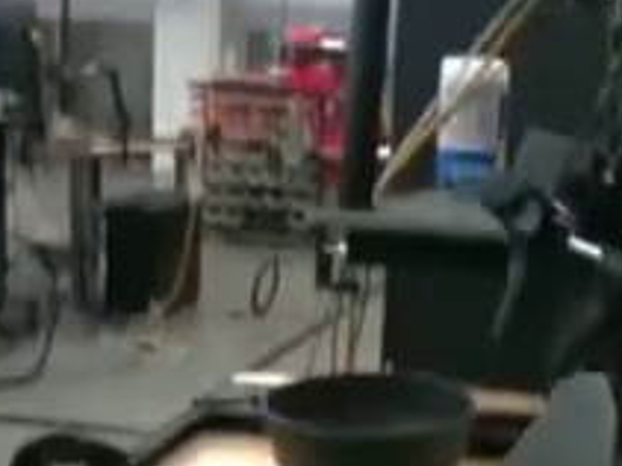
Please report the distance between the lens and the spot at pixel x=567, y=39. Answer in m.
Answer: 1.723 m.
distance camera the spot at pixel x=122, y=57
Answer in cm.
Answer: The spot at pixel x=122, y=57 sits about 548.3 cm away.
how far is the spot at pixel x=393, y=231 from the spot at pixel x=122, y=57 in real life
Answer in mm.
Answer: About 4503 mm apart.
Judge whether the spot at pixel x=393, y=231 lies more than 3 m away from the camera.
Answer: No
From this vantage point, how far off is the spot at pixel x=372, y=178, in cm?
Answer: 128.8 cm, roughly.
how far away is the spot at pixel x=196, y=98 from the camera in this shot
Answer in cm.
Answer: The camera is 548.3 cm from the spot at pixel x=196, y=98.
